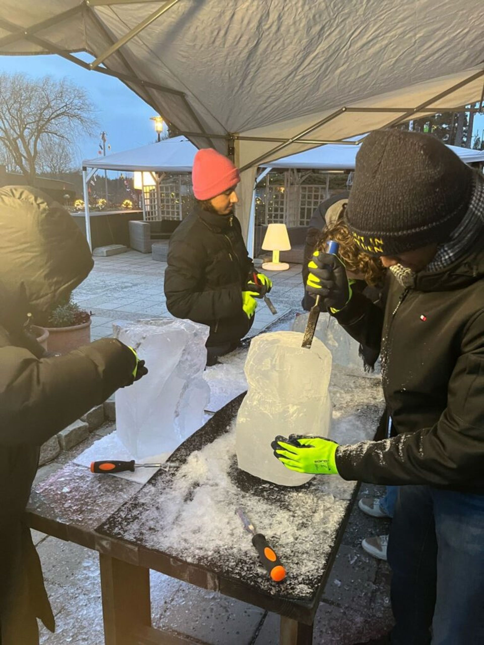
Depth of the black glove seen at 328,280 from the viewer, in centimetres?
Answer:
182.7 centimetres
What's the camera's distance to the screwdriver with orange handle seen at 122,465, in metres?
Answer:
1.882 metres
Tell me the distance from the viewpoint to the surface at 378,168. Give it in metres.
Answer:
1.342 metres
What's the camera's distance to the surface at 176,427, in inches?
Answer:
81.5 inches
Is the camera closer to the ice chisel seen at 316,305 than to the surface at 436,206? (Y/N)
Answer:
N
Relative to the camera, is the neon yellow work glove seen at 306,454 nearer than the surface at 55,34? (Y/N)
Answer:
Y
